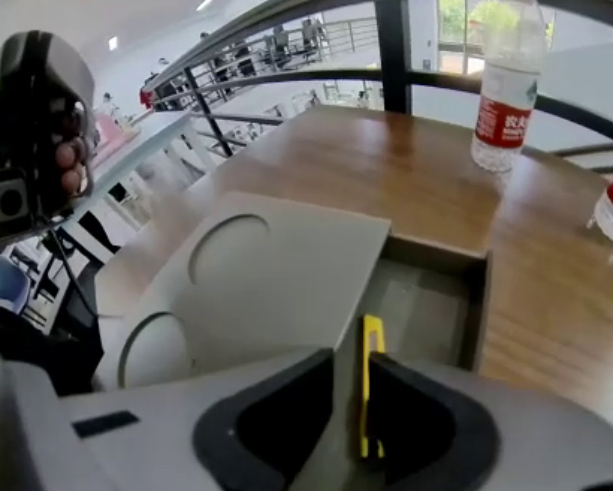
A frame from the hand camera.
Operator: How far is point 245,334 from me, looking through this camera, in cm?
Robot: About 14.0 centimeters
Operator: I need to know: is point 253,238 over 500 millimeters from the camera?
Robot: No
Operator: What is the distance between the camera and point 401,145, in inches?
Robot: About 12.0 inches
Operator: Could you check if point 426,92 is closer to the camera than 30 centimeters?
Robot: No
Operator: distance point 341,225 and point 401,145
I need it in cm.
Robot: About 21.9 centimeters
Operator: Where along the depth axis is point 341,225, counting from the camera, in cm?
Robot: About 17.2 centimeters
